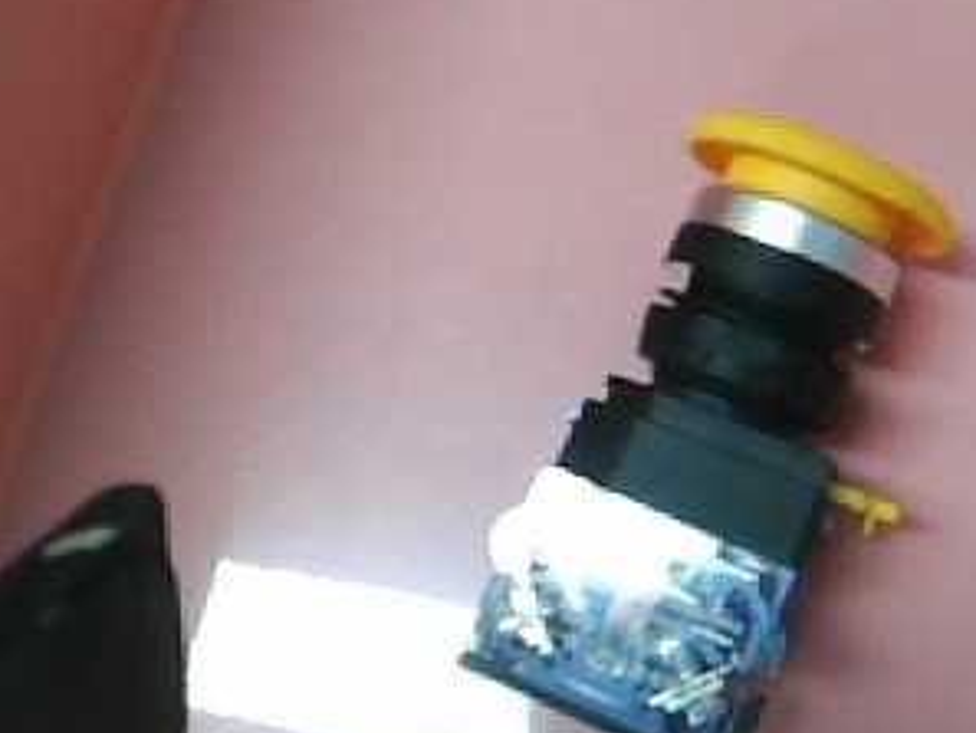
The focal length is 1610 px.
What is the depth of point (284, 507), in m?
0.228
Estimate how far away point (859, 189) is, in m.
0.208
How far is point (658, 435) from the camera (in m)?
0.200
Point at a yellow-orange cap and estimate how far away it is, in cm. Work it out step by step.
Pixel: (780, 156)
Opposite edges: (695, 125), (954, 231)
Size in the image = √((954 - 695)² + (231 - 125)²) = 280 px
Physical size ≈ 3.7 cm
Distance from the camera = focal length × physical size / size in the image = 1610 × 3.7 / 280 = 21.3 cm
